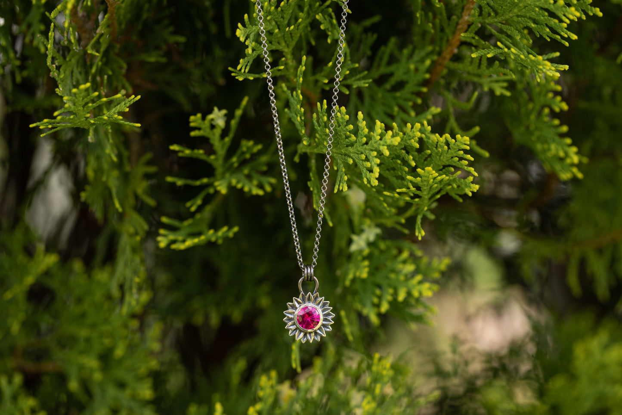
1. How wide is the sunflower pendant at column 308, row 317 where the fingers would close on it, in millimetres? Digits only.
17
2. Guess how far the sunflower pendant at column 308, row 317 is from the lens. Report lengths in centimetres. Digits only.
22.1
